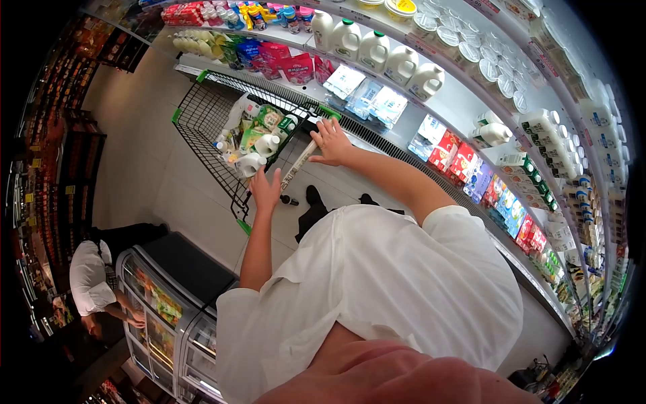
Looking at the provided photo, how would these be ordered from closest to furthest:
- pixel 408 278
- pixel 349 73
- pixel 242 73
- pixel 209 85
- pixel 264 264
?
pixel 408 278 < pixel 264 264 < pixel 349 73 < pixel 209 85 < pixel 242 73

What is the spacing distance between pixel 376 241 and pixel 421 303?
15.2cm

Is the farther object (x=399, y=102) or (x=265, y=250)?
(x=399, y=102)

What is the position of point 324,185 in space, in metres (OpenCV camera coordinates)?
(0.001, -0.205, 1.666)

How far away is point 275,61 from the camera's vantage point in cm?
97.0

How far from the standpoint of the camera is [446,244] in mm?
259

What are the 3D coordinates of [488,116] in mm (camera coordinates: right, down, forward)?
(711, -408, 620)

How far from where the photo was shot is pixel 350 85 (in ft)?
2.771

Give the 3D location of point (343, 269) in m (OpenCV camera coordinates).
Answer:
(0.028, 0.086, 0.298)

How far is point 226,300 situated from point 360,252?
12.02 inches

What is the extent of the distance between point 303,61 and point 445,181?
3.590 feet

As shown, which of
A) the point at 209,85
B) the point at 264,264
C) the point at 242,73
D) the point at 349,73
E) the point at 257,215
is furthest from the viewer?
the point at 242,73

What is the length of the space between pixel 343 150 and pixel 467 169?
0.793m

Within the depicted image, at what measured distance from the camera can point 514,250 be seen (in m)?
1.145

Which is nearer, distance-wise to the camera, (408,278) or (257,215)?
(408,278)

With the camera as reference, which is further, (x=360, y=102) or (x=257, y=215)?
(x=360, y=102)

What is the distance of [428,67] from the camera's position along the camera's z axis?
0.532 meters

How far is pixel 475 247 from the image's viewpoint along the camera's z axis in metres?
0.225

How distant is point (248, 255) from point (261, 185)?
239 mm

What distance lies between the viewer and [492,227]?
122.2 cm

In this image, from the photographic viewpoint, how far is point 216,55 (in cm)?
101.8

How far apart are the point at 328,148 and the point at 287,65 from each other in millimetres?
722

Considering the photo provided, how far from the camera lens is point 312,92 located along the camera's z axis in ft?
3.648
